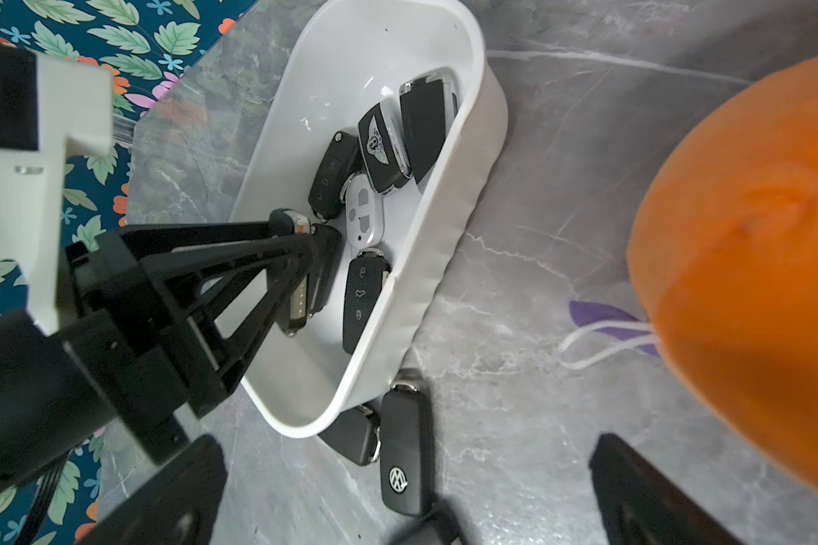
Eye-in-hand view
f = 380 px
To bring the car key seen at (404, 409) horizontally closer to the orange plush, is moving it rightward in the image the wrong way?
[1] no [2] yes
1

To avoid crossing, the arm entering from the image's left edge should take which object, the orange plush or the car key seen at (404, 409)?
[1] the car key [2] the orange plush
1

